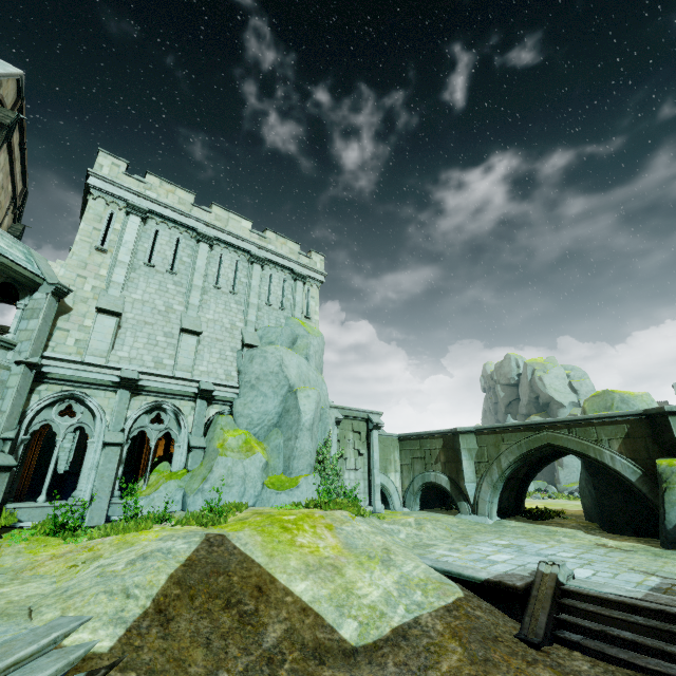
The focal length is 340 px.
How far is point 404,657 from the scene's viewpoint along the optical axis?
648 centimetres

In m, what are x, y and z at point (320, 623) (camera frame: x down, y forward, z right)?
(6.02, 7.12, -0.37)

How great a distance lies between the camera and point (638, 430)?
14.3m

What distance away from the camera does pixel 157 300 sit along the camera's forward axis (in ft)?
53.8

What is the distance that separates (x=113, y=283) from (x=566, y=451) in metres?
22.5

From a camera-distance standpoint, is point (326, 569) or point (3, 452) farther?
point (3, 452)

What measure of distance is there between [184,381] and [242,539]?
842cm

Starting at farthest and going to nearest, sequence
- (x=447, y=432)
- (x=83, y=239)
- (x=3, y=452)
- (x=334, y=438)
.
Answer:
(x=447, y=432)
(x=334, y=438)
(x=83, y=239)
(x=3, y=452)

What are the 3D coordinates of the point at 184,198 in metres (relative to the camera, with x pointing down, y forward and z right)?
(-7.78, 18.80, -8.55)

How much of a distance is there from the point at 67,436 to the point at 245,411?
17.7 metres

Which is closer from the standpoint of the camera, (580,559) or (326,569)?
(326,569)

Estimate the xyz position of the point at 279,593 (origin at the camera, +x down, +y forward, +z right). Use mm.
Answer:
(5831, 7727, -1340)

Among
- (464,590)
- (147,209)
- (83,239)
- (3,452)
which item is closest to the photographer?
(464,590)

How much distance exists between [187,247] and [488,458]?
2025 centimetres

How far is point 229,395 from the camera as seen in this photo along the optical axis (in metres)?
16.9

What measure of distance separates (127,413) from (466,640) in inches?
545

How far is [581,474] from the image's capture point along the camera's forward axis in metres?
17.6

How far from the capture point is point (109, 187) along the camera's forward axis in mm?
16344

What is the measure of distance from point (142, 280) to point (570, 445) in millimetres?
21868

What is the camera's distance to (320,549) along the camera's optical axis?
32.3ft

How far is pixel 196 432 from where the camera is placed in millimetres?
15383

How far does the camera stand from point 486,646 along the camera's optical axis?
22.0ft

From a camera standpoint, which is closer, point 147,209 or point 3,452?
point 3,452
